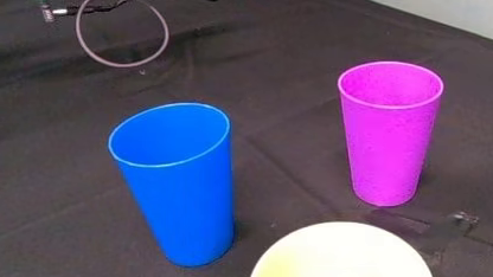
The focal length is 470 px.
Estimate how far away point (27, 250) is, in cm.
29.5
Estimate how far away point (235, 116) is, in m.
0.42
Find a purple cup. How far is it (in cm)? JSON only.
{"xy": [404, 115], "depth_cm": 26.3}
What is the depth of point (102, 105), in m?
0.45
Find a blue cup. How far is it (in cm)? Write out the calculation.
Location: (172, 150)
Edges: (155, 108), (228, 248)
Size in the image = √((228 - 155)² + (248 - 108)²) = 158 px
Physical size ≈ 9.3 cm
Depth = focal length · physical size / size in the image = 470 · 9.3 / 158 = 27.7 cm
